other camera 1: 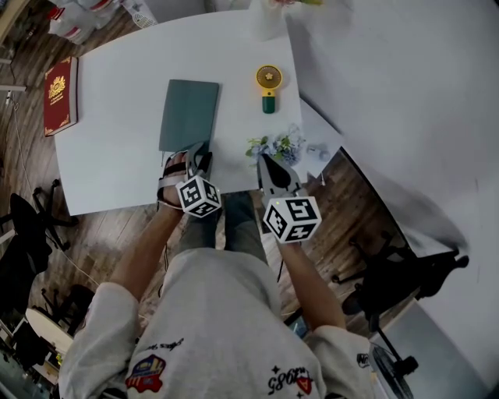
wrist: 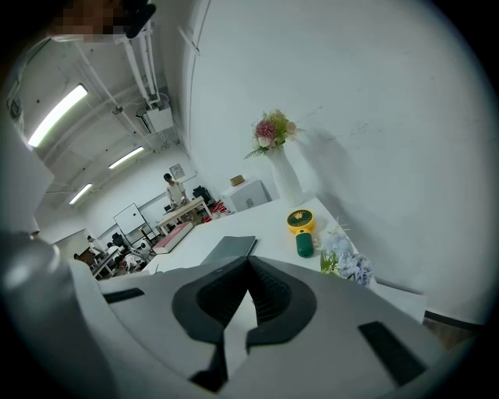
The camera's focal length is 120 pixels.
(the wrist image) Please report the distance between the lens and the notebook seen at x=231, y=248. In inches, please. 14.3 inches
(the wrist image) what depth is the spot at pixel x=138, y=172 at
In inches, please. 146.3 inches
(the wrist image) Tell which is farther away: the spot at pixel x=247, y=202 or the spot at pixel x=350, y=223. the spot at pixel x=247, y=202
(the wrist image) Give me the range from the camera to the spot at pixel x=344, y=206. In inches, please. 17.1 inches
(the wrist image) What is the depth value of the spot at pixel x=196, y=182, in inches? 188.2 inches
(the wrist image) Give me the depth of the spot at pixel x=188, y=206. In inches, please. 88.7 inches
